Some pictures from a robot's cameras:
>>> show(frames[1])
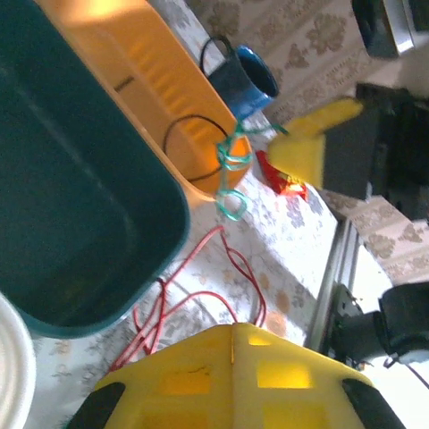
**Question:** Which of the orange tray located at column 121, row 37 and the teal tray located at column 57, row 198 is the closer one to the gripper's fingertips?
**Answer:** teal tray

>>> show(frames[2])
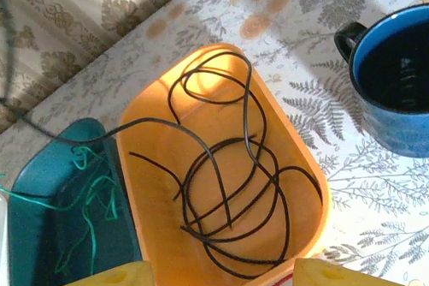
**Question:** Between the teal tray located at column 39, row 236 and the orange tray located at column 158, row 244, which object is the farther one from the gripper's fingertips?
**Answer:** teal tray

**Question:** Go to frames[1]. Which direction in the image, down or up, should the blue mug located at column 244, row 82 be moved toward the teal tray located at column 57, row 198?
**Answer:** down

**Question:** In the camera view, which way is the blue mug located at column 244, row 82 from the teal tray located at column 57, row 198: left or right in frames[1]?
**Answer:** right

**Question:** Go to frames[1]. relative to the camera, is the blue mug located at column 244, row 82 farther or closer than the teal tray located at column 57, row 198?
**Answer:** farther

